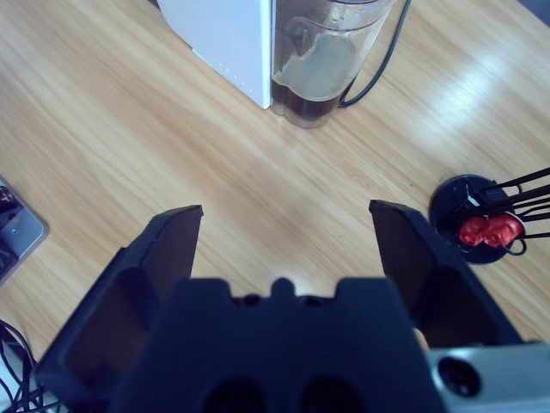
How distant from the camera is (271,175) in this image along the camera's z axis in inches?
12.13

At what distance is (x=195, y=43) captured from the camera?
0.304 meters

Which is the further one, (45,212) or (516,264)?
(516,264)

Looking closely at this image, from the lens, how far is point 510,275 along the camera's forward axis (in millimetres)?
308

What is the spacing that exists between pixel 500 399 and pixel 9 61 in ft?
1.726

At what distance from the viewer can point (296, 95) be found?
271 mm

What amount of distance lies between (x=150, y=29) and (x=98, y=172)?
0.651ft

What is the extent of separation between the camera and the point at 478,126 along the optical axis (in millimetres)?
335

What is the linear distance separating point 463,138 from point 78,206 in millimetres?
478

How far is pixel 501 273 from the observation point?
308mm

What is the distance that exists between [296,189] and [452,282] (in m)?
0.244

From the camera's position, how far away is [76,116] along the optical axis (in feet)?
0.994

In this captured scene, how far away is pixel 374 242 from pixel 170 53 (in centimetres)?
34.6

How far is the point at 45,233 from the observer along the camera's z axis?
0.277 m

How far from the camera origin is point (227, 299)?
5.4 centimetres

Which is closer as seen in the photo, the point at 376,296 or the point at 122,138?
the point at 376,296

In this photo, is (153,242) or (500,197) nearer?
(153,242)

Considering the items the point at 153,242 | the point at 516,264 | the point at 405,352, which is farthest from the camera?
the point at 516,264

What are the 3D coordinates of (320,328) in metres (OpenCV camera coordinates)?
(0.007, 0.020, 0.047)

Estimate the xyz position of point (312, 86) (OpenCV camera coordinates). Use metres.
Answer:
(0.030, -0.129, 0.250)

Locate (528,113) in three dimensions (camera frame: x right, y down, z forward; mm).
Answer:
(341, -146, 343)

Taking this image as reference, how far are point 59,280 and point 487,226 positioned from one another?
1.489 feet

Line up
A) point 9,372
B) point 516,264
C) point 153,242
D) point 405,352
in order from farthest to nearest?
point 516,264 → point 9,372 → point 153,242 → point 405,352
